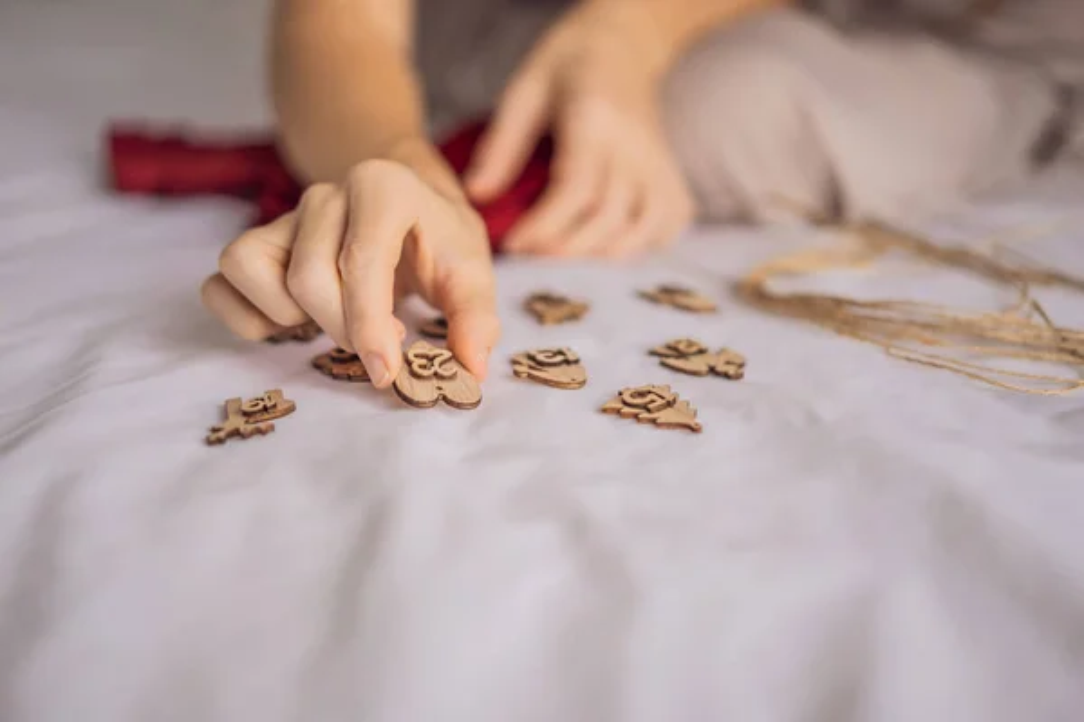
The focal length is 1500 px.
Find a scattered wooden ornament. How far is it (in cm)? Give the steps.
Pixel: (653, 407)
Edge pixels: (607, 401), (701, 426)
Size in the image = √((701 − 607)² + (426 − 401)²) = 97 px
Actual size ≈ 3.3 cm
Distance from the camera = focal length × actual size ÷ size in the image = 1500 × 3.3 ÷ 97 = 51.0 cm
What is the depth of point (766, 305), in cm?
62.2
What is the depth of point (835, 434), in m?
0.499
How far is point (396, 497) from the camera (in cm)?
45.5
